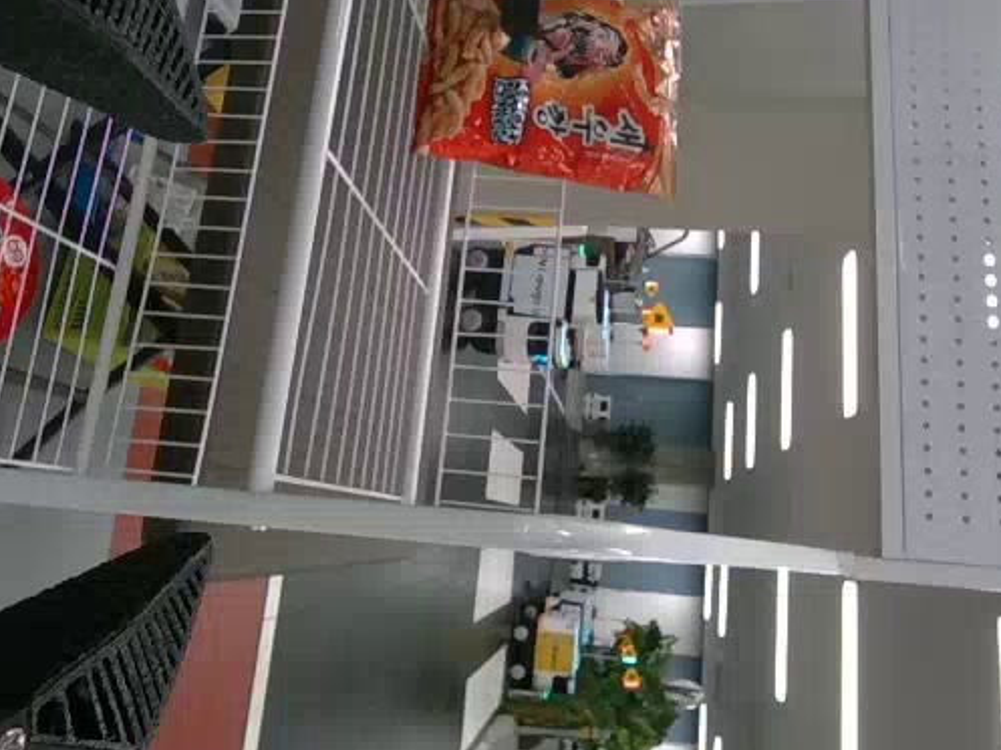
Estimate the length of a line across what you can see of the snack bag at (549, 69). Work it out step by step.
Real size ≈ 19.1 cm
Edge pixels: (430, 47), (673, 93)
Apparent size = √((673 - 430)² + (93 - 47)²) = 247 px
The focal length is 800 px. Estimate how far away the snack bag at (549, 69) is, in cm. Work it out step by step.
Distance = focal length × real size / apparent size = 800 × 19.1 / 247 = 61.9 cm
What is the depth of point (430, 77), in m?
0.58
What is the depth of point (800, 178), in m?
2.08
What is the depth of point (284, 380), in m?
0.37
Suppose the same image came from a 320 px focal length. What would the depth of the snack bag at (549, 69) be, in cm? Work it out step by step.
Distance = focal length × real size / apparent size = 320 × 19.1 / 247 = 24.7 cm
